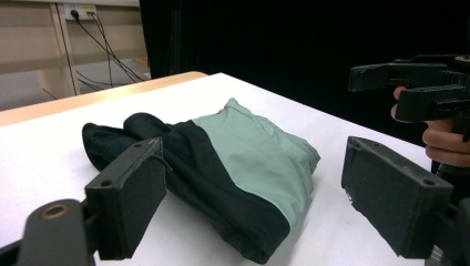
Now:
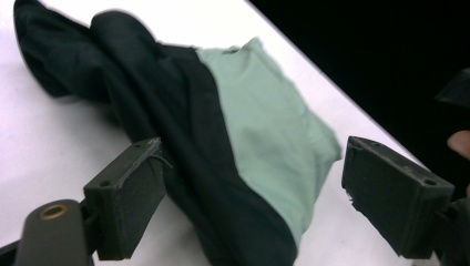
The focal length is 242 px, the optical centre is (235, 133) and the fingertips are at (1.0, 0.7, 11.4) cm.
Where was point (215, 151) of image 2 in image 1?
[215, 175]
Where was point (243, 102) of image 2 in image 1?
[227, 140]
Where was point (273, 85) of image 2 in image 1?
[246, 123]
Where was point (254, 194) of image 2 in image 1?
[249, 194]
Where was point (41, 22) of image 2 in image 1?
[98, 134]
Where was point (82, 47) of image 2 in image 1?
[121, 139]
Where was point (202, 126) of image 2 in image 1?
[203, 163]
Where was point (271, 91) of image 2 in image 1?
[245, 127]
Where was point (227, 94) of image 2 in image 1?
[215, 139]
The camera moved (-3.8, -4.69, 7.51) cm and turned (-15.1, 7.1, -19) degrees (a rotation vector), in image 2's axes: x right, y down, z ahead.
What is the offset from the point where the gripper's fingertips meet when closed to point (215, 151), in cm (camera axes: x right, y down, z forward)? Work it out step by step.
Same point in image 1: (215, 175)
Lens distortion: small
Corrected for the turn = (215, 175) rotated by (15.1, -7.1, 19) degrees = (183, 98)
Disparity in y = 98 - 151 = -53 px
Pixels from centre = 98 - 133 = -35 px
Depth = (focal length · move down - pixels from centre · move ahead) / disparity = (242 · (-4.69) - (-35) · 7.51) / (-53) = (-1134.98 - (-262.85)) / (-53) = -872.13 / (-53) = 16.5 cm
Right of the camera = (x - centre x) · depth / focal length = (215 - 235) · 16.5 / 242 = -1.4 cm
Down from the camera = (y - centre y) · depth / focal length = (151 - 133) · 16.5 / 242 = 1.2 cm
From the fingertips = (right, down, depth) - fingertips = (-1.4, 1.2, 16.5) - (1.0, 0.7, 11.4) = (-2.4, 0.5, 5.1) cm
Would the fingertips close on that exact spot? no
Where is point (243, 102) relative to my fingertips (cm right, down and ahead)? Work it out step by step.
Same point in image 1: (227, 140)
Lens distortion: small
Corrected for the turn = (227, 140) rotated by (15.1, -7.1, 19) degrees = (205, 68)
Disparity in x = 205 - 243 = -38 px
Pixels from centre = 205 - 235 = -30 px
Depth = (focal length · move right - pixels from centre · move ahead) / disparity = (242 · (-3.8) - (-30) · 7.51) / (-38) = (-919.6 - (-225.3)) / (-38) = -694.3 / (-38) = 18.3 cm
Right of the camera = (x - centre x) · depth / focal length = (243 - 235) · 18.3 / 242 = 0.6 cm
Down from the camera = (y - centre y) · depth / focal length = (102 - 133) · 18.3 / 242 = -2.3 cm
From the fingertips = (right, down, depth) - fingertips = (0.6, -2.3, 18.3) - (1.0, 0.7, 11.4) = (-0.4, -3.0, 6.9) cm
Would the fingertips close on that exact spot? no
